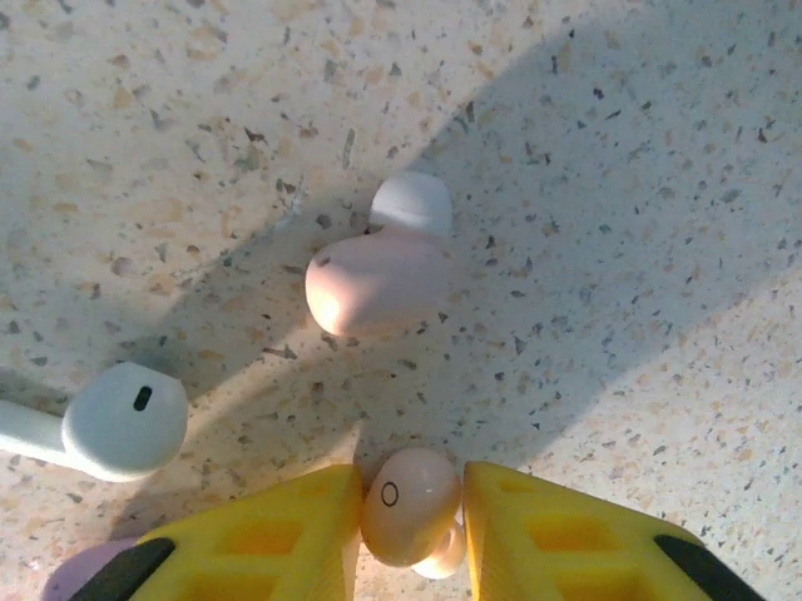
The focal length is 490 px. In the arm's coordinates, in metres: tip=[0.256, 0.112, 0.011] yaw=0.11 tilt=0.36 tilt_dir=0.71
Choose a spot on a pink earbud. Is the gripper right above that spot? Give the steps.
Pink earbud: at (407, 502)
Going straight down, the gripper lands at: (410, 487)
Error right in the picture ≈ -0.003 m
Error up in the picture ≈ 0.003 m
Picture right, in the arm's axes = (cos(yaw), sin(yaw)) = (cos(0.11), sin(0.11)) = (0.994, 0.110)
Picture up, in the arm's axes = (-sin(yaw), cos(yaw)) = (-0.110, 0.994)
Move = error right · picture right + error up · picture up = -0.003 · (0.994, 0.110) + 0.003 · (-0.110, 0.994) = (-0.003, 0.003) m
New position = tip + move = (0.256, 0.112) + (-0.003, 0.003) = (0.253, 0.115) m
Length of the move = √((-0.003)² + 0.003²) = 0.004 m
Lined up (within 0.02 m)? 0.004 < 0.02, so yes
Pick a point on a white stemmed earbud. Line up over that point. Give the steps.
White stemmed earbud: at (119, 422)
Going straight down, the gripper lands at: (410, 487)
Error right in the picture ≈ -0.044 m
Error up in the picture ≈ 0.025 m
Picture right, in the arm's axes = (cos(yaw), sin(yaw)) = (cos(0.11), sin(0.11)) = (0.994, 0.110)
Picture up, in the arm's axes = (-sin(yaw), cos(yaw)) = (-0.110, 0.994)
Move = error right · picture right + error up · picture up = -0.044 · (0.994, 0.110) + 0.025 · (-0.110, 0.994) = (-0.046, 0.020) m
New position = tip + move = (0.256, 0.112) + (-0.046, 0.020) = (0.210, 0.132) m
Length of the move = √((-0.046)² + 0.020²) = 0.050 m
Lined up before moving (within 0.02 m)? 0.050 ≥ 0.02, so no
